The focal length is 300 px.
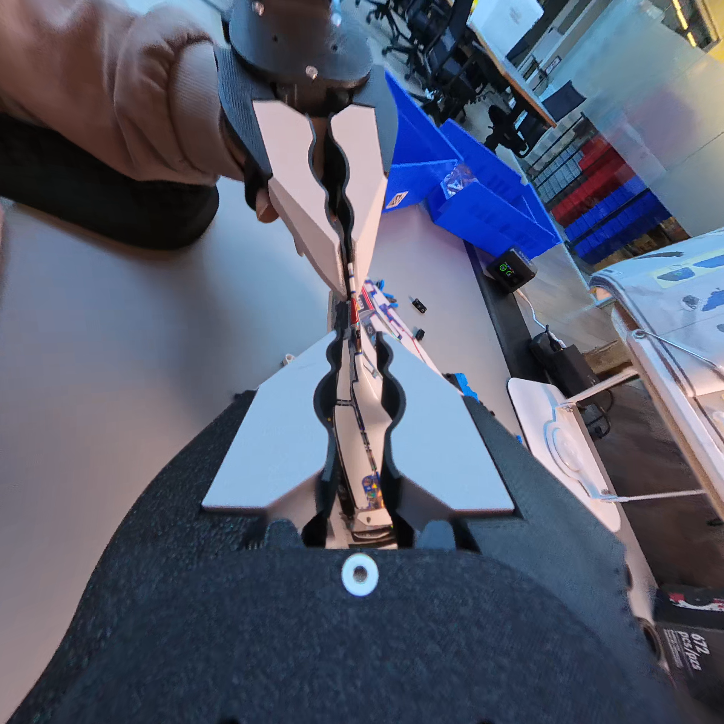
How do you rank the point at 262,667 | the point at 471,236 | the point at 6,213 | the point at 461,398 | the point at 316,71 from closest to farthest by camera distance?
the point at 262,667 → the point at 461,398 → the point at 316,71 → the point at 6,213 → the point at 471,236

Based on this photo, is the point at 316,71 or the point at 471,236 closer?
the point at 316,71

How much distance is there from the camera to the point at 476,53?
2.55 meters

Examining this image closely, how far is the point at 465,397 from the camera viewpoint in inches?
3.69

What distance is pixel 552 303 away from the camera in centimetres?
278.0

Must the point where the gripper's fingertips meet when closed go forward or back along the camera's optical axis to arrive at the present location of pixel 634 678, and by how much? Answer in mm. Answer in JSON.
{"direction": "back", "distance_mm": 111}

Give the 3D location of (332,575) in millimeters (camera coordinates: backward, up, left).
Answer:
(-49, -35, 5)

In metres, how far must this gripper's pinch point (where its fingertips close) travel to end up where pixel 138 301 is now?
0.20

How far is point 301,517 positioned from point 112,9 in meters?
0.32

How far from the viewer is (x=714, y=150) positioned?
293.2 cm

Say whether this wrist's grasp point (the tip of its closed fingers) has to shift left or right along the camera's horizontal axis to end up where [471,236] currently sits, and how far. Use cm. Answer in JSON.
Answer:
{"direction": "right", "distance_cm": 22.5}

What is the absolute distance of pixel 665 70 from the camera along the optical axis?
3382 mm

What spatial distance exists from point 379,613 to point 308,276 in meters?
0.34

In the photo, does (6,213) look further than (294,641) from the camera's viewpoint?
Yes

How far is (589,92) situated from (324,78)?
606.2cm

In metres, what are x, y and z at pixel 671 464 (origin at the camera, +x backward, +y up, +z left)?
(-2.523, -0.850, -2.573)

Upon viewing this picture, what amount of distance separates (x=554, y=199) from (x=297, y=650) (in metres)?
5.78

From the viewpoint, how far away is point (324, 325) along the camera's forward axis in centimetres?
33.2

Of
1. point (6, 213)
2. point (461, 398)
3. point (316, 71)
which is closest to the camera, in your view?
point (461, 398)

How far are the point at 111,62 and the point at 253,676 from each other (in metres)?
0.32

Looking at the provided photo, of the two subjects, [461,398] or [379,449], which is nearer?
[461,398]

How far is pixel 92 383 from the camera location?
0.20m

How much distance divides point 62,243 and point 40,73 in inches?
4.15

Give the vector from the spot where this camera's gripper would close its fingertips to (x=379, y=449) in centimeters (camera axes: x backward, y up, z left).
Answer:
(-0.1, -5.9, -0.9)

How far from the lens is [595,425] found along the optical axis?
208.8 cm

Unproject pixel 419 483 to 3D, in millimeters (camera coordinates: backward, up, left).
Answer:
(-68, -27, -13)

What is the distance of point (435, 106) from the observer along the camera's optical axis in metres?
3.04
